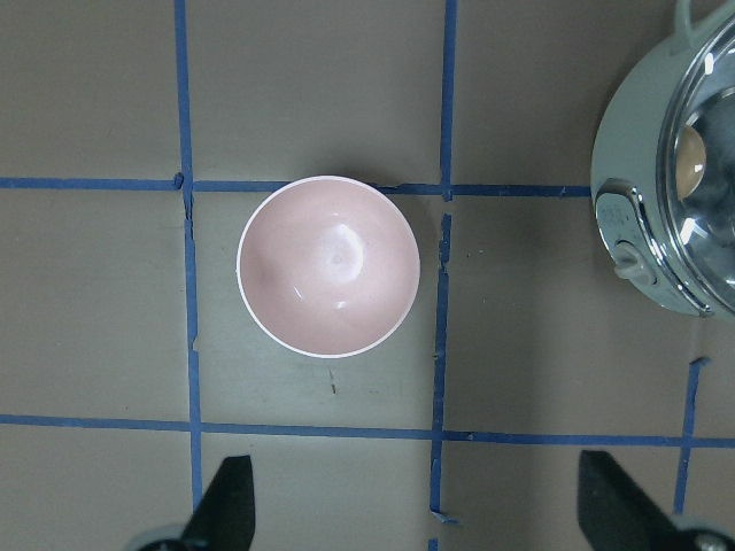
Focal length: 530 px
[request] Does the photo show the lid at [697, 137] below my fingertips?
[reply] No.
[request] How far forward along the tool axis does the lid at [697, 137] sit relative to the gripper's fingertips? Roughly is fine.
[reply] Approximately 26 cm.
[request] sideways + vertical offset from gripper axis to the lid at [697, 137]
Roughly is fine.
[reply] 24 cm to the right, 14 cm up.
